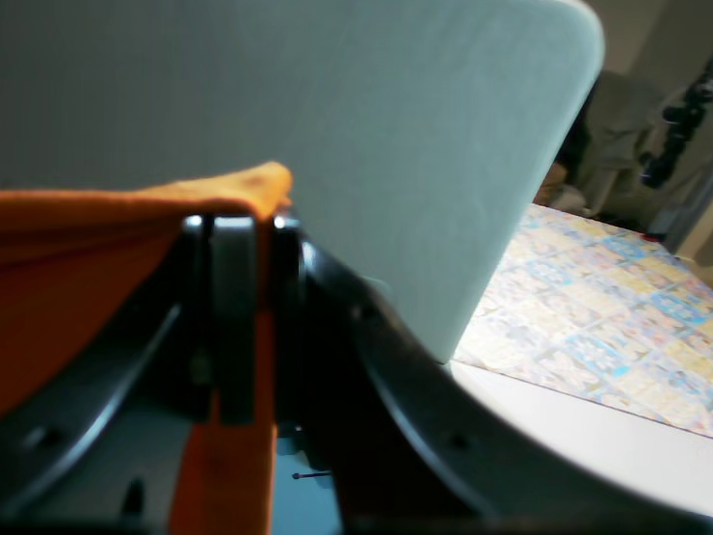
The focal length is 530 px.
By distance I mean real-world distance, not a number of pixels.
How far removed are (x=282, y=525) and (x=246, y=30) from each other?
0.47m

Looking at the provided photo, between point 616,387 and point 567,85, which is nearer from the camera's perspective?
point 567,85

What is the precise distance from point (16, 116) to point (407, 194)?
1.521 ft

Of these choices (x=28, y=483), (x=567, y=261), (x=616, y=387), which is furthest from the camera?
(x=567, y=261)

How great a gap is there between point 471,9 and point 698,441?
1.989 ft

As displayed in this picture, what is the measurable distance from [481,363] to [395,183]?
28.5 centimetres

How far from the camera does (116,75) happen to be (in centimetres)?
52.8

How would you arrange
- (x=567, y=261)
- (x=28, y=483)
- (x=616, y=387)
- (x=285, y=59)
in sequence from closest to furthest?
1. (x=28, y=483)
2. (x=285, y=59)
3. (x=616, y=387)
4. (x=567, y=261)

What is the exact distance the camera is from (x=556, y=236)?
1216 millimetres

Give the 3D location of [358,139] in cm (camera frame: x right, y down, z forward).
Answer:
(0.0, -13.9, 57.9)

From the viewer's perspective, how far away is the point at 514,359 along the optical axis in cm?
78.3

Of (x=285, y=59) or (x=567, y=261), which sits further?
(x=567, y=261)

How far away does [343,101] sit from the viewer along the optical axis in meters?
0.56

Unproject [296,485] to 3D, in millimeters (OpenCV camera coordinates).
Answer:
(-58, 201, 497)

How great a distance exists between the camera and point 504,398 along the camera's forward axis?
70.2 centimetres

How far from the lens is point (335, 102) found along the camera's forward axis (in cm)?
55.5

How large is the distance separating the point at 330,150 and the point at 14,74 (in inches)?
14.41

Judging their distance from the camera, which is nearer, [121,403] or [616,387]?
[121,403]

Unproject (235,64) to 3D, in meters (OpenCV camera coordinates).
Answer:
(-0.126, -0.212, 0.528)

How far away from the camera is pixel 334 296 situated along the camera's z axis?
85 mm

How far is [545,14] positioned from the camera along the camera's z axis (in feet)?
1.71

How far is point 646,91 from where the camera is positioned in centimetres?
241.3

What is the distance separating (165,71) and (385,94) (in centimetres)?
23.4
